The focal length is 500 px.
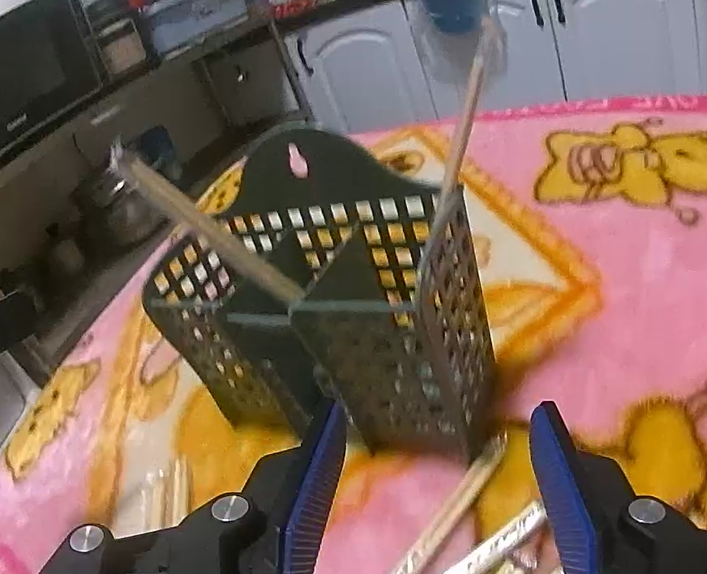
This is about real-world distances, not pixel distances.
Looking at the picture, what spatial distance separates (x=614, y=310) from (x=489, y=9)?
1.219 metres

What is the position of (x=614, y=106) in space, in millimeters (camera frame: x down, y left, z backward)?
(-221, -306, -509)

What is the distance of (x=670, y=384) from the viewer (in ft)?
0.730

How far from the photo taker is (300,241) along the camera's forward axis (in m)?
0.291

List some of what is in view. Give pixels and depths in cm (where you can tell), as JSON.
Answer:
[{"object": "microwave", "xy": [5, 84]}, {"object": "dark green perforated utensil holder", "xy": [345, 327], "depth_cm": 20.9}]

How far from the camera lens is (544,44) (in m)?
1.196

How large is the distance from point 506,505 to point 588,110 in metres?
0.487

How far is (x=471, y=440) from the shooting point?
0.775 ft

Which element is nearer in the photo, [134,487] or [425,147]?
[134,487]

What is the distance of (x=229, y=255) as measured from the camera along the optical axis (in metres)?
0.249

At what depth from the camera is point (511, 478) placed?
0.224 metres

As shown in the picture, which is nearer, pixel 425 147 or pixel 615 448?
pixel 615 448

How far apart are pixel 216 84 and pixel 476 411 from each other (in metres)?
1.762

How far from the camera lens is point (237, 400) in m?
0.308

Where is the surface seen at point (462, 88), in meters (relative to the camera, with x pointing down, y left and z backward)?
(-0.604, -0.314, -1.396)

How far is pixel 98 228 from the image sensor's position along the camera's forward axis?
1107mm

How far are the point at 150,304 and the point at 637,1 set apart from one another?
1.347 m

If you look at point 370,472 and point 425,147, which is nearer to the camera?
point 370,472
